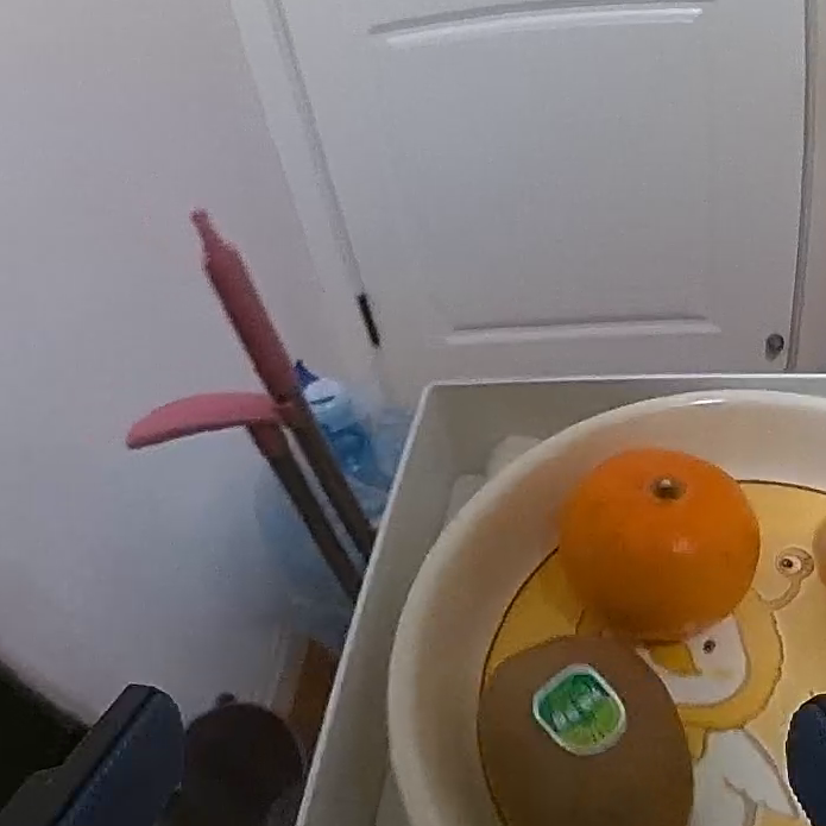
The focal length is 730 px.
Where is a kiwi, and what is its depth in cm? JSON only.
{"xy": [586, 760], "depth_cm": 15.0}
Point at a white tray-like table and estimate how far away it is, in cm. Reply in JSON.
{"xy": [364, 664], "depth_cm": 18.7}
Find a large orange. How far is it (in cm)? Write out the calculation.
Location: (661, 540)
Edges: (571, 584), (748, 500)
Size in the image = √((748 − 571)² + (584 − 500)²) = 196 px
Real size ≈ 5.4 cm
Depth = focal length × real size / size in the image = 730 × 5.4 / 196 = 20.1 cm
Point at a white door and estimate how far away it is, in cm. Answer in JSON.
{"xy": [566, 58], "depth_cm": 89.9}
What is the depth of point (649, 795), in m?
0.15
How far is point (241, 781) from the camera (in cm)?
73.1
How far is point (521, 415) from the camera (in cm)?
26.1
